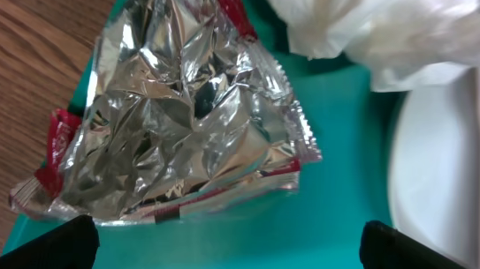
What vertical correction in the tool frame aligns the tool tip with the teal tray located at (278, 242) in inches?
Roughly 2.0 in down.
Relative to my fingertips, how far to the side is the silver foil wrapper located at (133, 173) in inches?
Looks like 1.5 in to the left.
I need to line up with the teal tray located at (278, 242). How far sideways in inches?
1.1 in to the right, approximately.
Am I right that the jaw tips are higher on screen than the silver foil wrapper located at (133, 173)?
No.
